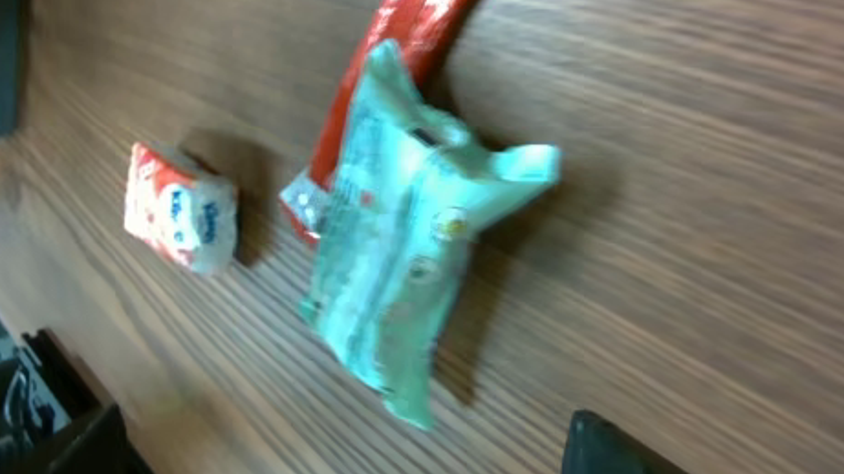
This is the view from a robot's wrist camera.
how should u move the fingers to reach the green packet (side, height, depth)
right by 24 mm; up by 6 mm; forward by 95 mm
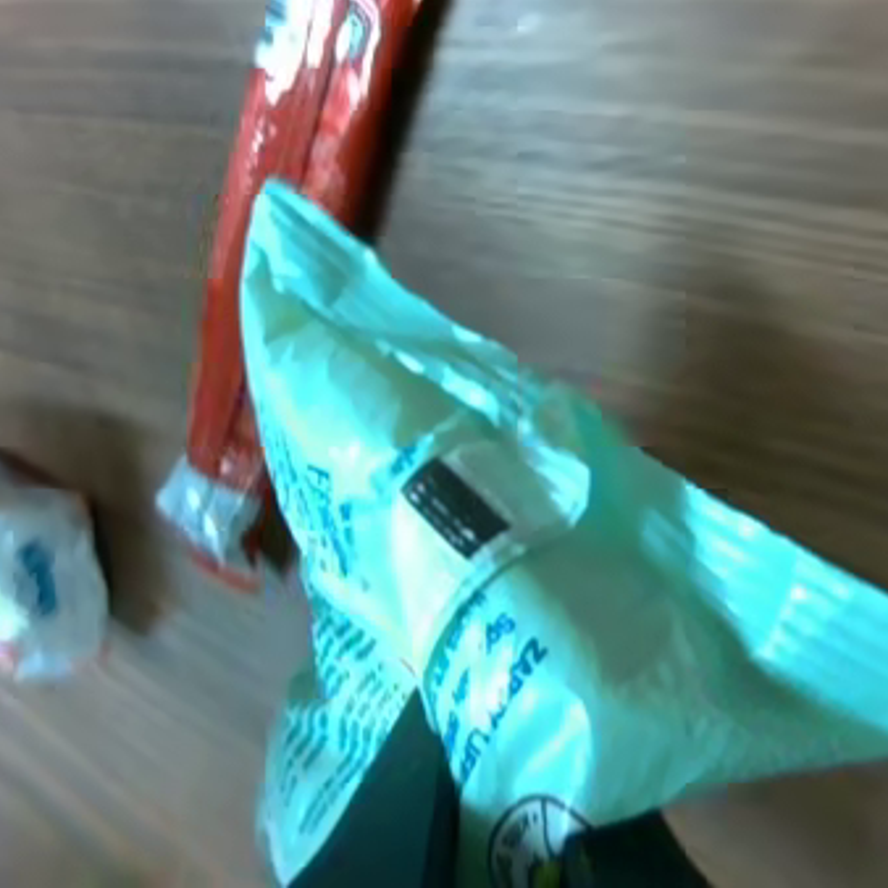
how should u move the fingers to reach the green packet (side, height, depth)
right by 12 mm; up by 22 mm; back by 15 mm
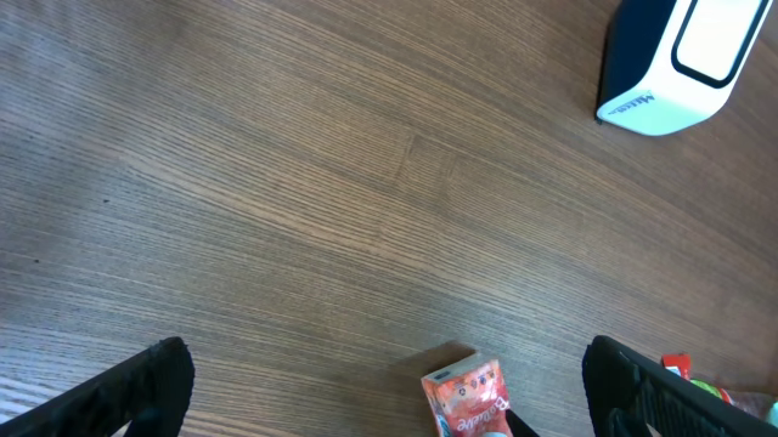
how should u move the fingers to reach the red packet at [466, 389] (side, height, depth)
right by 51 mm; down by 145 mm; forward by 115 mm
